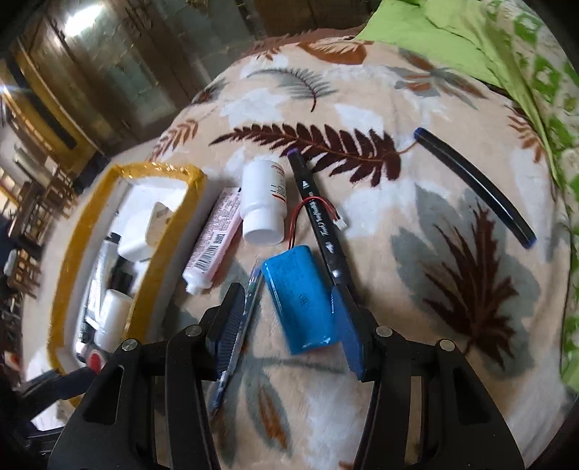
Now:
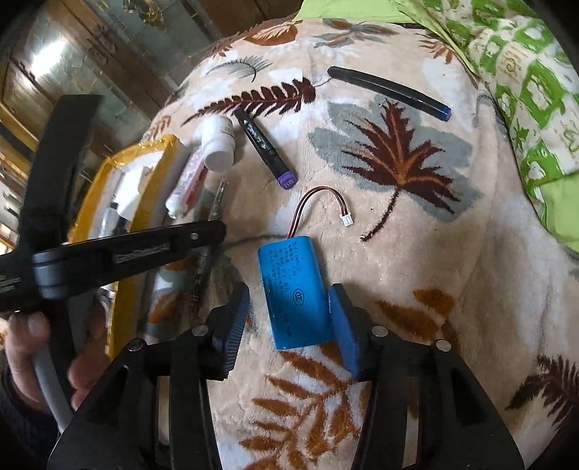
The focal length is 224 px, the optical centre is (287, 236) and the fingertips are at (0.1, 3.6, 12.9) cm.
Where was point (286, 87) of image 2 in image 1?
[361, 139]
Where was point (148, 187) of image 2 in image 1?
[162, 245]
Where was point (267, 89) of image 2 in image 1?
[334, 132]
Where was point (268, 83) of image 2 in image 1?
[335, 122]
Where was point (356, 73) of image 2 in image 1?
[448, 149]
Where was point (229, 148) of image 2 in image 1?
[280, 221]
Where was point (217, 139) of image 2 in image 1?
[266, 206]
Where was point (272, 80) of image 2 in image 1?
[340, 120]
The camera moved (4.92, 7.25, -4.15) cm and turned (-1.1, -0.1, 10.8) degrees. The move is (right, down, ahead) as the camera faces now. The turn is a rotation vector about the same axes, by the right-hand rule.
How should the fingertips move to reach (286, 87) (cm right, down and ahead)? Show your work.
Match in image 1: (361, 139)
Lens distortion: too large to triangulate
Depth by eye ≈ 21.9 cm
Right of the camera ≈ -0.1 cm
Down from the camera ≈ -17.3 cm
Offset = (right, down, depth) − fingertips = (-0.1, -17.3, 21.9) − (0.1, 3.6, 12.9) = (-0.2, -20.9, 9.0) cm
Is that point where the fingertips would close? no
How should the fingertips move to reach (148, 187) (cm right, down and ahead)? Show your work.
Match in image 1: (162, 245)
Lens distortion: too large to triangulate
Depth by eye ≈ 19.2 cm
Right of the camera ≈ -14.1 cm
Down from the camera ≈ -5.0 cm
Offset = (right, down, depth) − fingertips = (-14.1, -5.0, 19.2) − (0.1, 3.6, 12.9) = (-14.2, -8.6, 6.3) cm
Is that point where the fingertips would close? no
